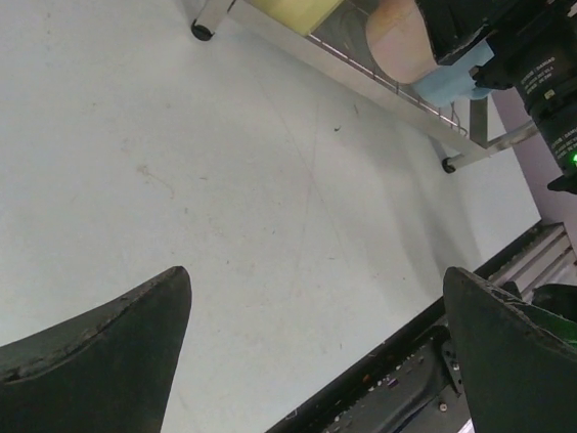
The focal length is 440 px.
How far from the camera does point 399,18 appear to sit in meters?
0.414

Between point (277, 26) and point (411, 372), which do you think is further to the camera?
point (411, 372)

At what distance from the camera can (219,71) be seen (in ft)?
1.544

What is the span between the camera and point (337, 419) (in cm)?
44.7

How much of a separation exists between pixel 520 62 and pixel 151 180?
327mm

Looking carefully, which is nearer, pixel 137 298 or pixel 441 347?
pixel 137 298

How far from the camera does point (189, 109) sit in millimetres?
445

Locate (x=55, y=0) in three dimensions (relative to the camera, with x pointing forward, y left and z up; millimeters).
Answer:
(402, 203, 189)

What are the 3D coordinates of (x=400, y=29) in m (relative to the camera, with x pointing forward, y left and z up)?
(0.418, -0.108, 0.180)

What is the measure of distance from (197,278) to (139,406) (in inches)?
11.95

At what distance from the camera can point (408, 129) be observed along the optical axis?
604 mm

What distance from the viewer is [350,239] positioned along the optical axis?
0.510 metres

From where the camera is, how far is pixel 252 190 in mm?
459

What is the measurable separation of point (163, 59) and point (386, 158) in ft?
0.956

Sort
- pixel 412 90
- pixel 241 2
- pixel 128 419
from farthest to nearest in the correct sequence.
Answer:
pixel 412 90 → pixel 241 2 → pixel 128 419

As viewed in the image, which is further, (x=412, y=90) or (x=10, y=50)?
(x=412, y=90)

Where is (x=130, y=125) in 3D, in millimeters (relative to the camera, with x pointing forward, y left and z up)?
(410, 142, 82)

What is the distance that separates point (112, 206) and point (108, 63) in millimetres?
133

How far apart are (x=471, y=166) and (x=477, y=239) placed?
11.4 centimetres

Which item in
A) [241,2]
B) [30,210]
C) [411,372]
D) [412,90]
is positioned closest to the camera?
[30,210]

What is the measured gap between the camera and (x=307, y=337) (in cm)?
45.4

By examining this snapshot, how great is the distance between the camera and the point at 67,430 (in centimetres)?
8.0

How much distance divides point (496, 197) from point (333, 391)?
42.0 cm
